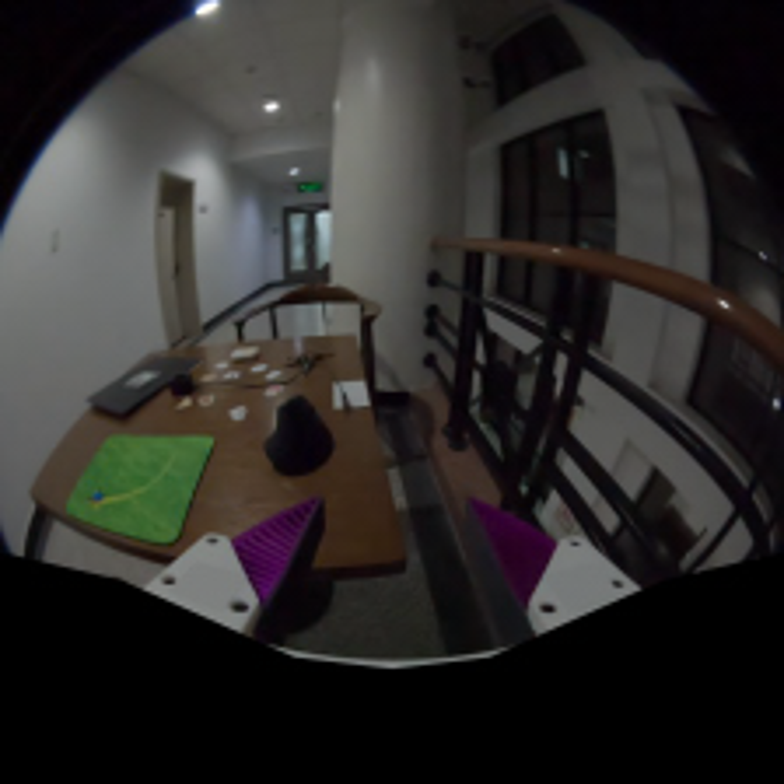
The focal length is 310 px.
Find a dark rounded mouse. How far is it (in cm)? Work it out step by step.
Position in the image: (302, 439)
Edges: (277, 421), (320, 463)
Size in pixels = √((320 - 277)² + (463 - 421)²) = 60 px
Actual size ≈ 7.5 cm
Distance = focal length × actual size / size in pixels = 310 × 7.5 / 60 = 38.8 cm
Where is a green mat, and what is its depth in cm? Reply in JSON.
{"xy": [148, 484], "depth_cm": 29.6}
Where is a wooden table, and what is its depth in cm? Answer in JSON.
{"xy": [236, 470], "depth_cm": 35.2}
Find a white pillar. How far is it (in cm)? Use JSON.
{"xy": [393, 176], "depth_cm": 130.3}
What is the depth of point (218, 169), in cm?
290.5
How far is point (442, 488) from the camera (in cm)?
123.8
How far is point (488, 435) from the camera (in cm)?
111.1
